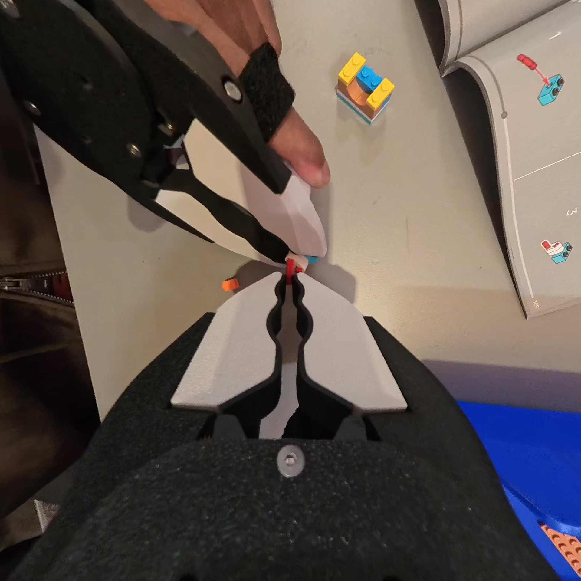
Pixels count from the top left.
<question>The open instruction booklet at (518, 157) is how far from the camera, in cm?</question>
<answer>14.4 cm</answer>
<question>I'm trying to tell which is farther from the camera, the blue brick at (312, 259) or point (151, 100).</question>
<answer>The blue brick at (312, 259)</answer>
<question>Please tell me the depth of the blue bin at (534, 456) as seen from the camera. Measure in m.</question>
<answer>0.125 m</answer>
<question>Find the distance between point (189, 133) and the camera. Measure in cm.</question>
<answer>9.1 cm</answer>
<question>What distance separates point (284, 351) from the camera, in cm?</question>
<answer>20.3 cm</answer>
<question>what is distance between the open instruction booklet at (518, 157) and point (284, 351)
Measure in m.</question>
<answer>0.200 m</answer>
